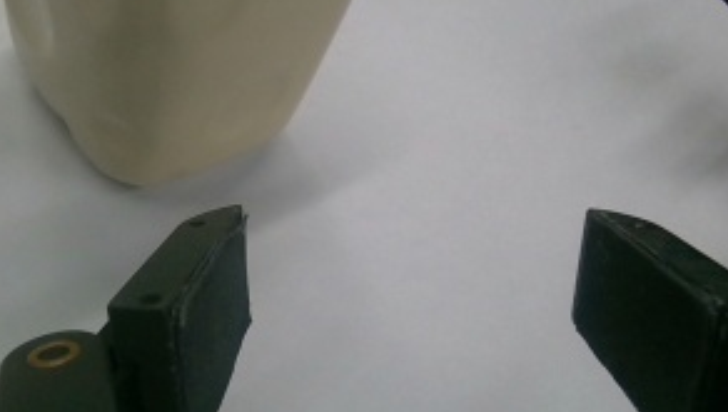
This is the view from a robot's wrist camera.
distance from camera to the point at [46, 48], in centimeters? Approx. 15 cm.
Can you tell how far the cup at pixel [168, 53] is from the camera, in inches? Approx. 5 in.
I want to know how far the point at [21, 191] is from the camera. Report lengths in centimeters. Approx. 17 cm.
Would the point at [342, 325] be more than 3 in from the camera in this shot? Yes.
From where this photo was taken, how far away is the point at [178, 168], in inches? Approx. 7 in.
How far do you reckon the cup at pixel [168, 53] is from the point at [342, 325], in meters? Approx. 0.11 m.
